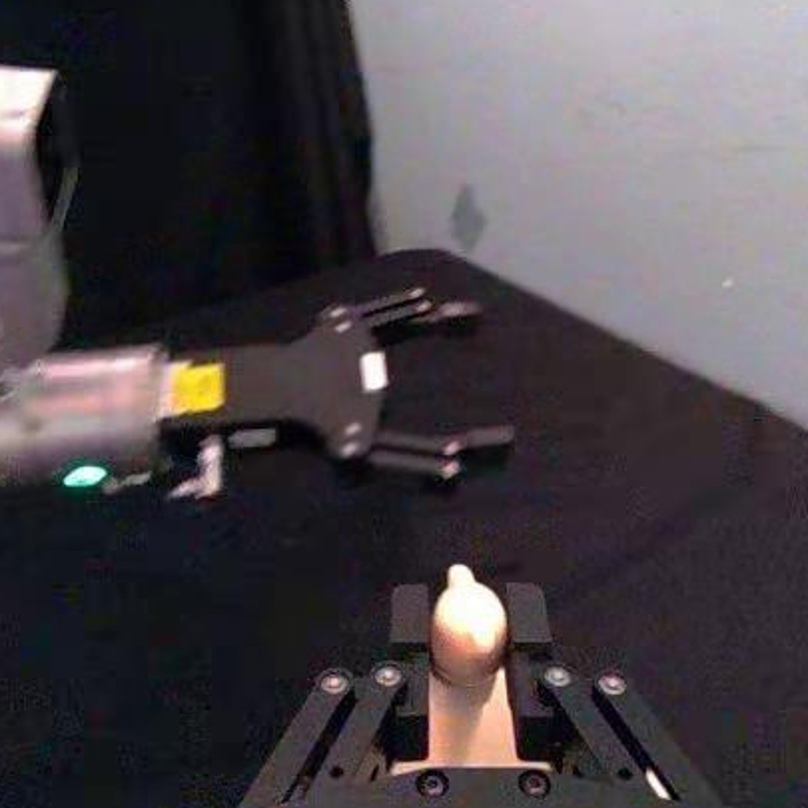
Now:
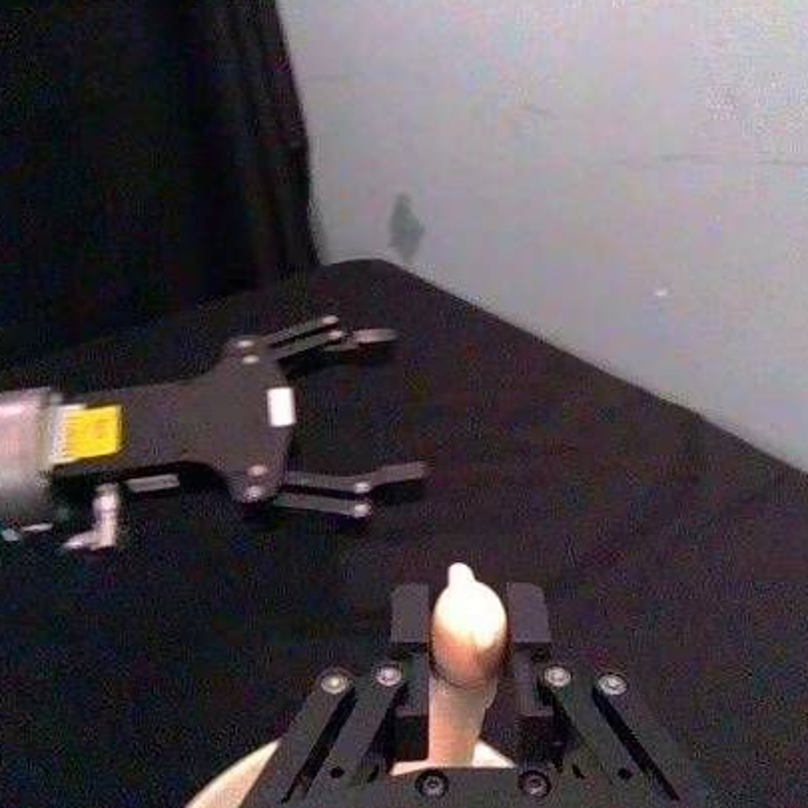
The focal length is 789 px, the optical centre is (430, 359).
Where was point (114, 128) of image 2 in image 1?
[188, 116]
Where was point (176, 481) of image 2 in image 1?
[274, 436]
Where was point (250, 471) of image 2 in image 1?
[345, 430]
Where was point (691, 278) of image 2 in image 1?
[759, 268]
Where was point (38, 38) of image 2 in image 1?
[121, 28]
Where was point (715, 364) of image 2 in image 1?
[780, 353]
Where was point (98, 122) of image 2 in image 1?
[173, 110]
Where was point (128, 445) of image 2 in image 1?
[231, 402]
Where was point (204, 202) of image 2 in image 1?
[270, 190]
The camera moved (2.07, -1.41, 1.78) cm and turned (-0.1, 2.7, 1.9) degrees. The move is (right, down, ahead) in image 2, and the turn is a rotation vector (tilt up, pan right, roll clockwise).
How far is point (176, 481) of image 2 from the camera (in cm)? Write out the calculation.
Match in image 1: (274, 436)
Lens distortion: small
Without the rotation = (274, 436) rotated by (0.1, -2.7, -1.9) degrees = (238, 441)
Shift in x = 238 - 176 = 62 px
Pixels from centre = 238 - 430 = -192 px
Depth = (focal length · move right - pixels from centre · move ahead) / shift = (789 · 2.07 - (-192) · 1.78) / 62 = (1633.23 - (-341.76)) / 62 = 1974.99 / 62 = 31.9 cm
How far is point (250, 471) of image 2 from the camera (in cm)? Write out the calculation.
Match in image 1: (345, 430)
Lens distortion: small
Without the rotation = (345, 430) rotated by (0.1, -2.7, -1.9) degrees = (310, 432)
Shift in x = 310 - 250 = 60 px
Pixels from centre = 310 - 430 = -120 px
Depth = (focal length · move right - pixels from centre · move ahead) / shift = (789 · 2.07 - (-120) · 1.78) / 60 = (1633.23 - (-213.6)) / 60 = 1846.83 / 60 = 30.8 cm
